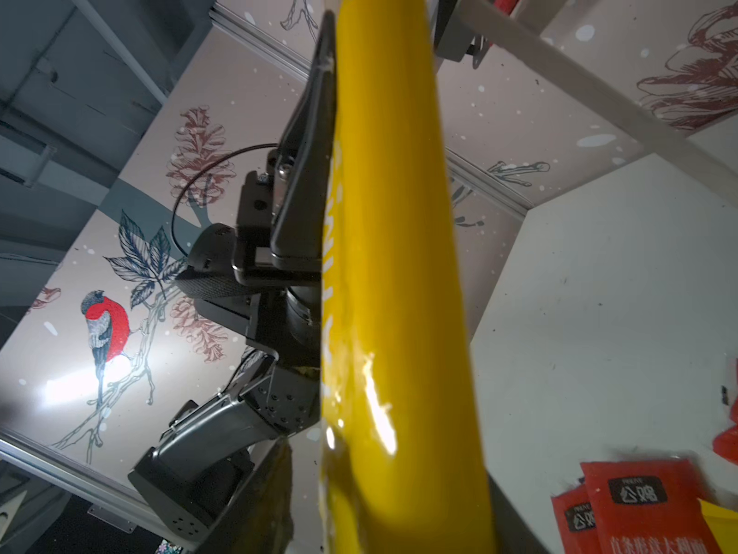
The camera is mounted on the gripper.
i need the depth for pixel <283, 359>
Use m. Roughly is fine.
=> 0.24 m
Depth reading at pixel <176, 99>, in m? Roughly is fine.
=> 0.77 m
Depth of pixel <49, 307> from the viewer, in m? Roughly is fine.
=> 0.71 m
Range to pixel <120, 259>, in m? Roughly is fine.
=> 0.74 m
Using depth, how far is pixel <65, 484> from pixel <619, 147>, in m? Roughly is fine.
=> 1.28 m
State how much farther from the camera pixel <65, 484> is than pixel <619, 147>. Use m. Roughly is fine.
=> 0.10 m
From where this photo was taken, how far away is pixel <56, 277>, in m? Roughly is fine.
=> 0.71 m
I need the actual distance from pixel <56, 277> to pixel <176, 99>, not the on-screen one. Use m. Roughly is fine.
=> 0.48 m
